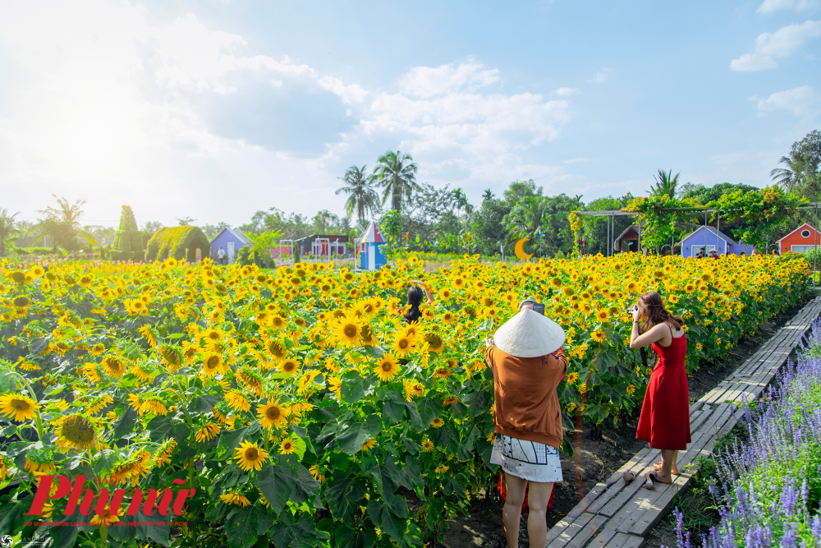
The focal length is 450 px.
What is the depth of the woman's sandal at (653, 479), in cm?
314.8
